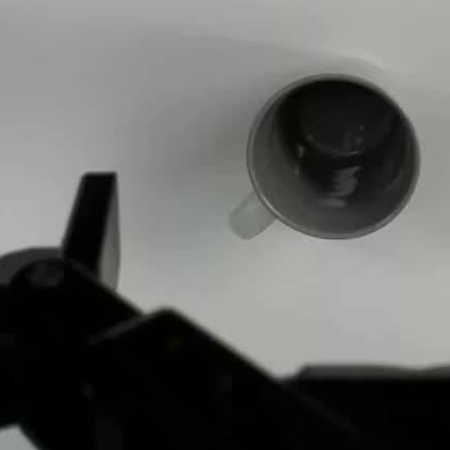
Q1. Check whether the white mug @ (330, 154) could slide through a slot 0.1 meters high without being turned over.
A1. No.

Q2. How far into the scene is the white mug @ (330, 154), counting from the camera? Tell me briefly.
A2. Looks like 0.506 meters.

